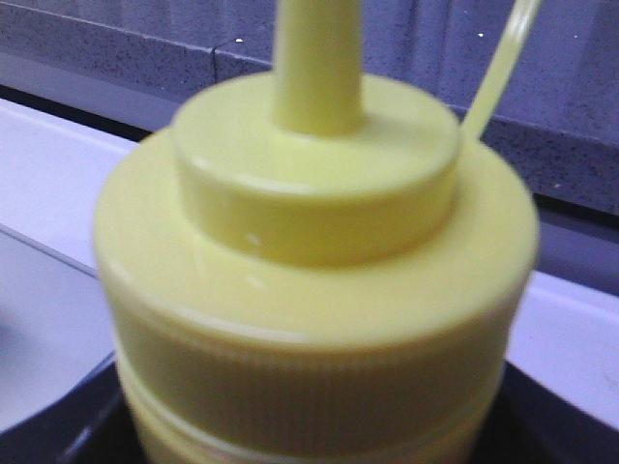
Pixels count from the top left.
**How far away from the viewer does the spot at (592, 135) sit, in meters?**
0.255m.

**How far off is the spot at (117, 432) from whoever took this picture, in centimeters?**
7.0cm.

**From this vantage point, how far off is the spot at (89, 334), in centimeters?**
20.6cm.

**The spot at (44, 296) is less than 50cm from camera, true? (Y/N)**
Y.

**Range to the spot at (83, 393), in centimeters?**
7.3cm.

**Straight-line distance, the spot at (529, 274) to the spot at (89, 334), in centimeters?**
19.1cm.

